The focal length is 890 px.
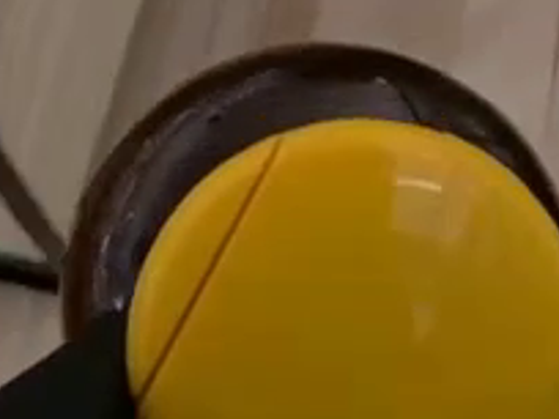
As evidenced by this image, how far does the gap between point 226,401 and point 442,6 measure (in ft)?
1.229

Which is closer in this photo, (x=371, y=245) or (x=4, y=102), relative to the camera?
(x=371, y=245)

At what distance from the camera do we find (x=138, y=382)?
3.51 inches

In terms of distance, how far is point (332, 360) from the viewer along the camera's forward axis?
0.280 feet

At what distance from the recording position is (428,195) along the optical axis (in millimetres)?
85

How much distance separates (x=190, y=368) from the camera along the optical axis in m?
0.087

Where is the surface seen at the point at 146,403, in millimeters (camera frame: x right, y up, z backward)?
(-13, -20, -89)

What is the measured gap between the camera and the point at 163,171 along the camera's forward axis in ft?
0.355

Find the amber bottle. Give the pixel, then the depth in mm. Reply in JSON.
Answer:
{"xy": [346, 335], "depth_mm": 85}

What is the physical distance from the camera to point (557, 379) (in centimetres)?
8.8

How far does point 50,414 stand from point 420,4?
0.385m

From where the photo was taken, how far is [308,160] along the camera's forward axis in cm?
8.5

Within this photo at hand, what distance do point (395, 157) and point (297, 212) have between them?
0.035ft

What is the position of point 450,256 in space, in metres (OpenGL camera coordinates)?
(0.016, -0.004, -0.085)

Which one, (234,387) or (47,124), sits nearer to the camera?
(234,387)

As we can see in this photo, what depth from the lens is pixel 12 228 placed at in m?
0.338
